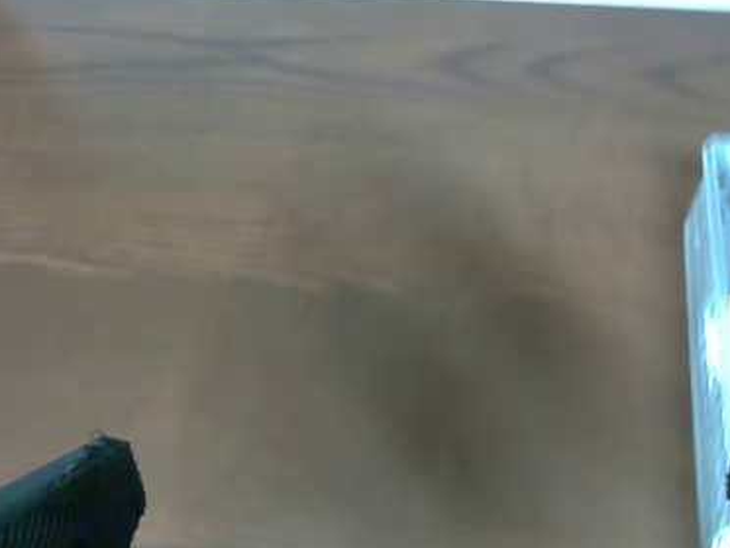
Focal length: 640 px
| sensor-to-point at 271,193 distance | 534 millimetres |
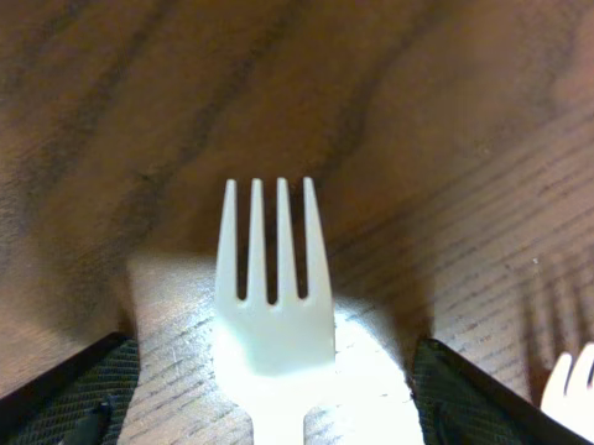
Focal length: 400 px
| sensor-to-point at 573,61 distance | 77 millimetres |
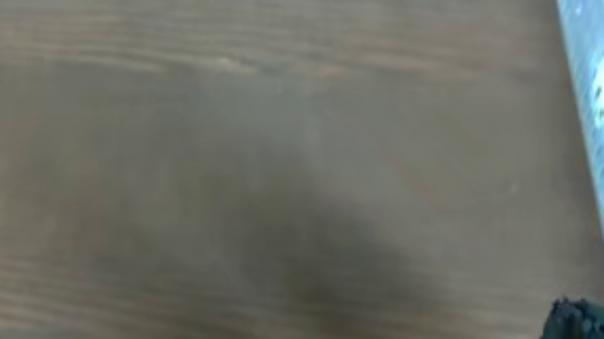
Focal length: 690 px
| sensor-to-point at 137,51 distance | 460 millimetres |
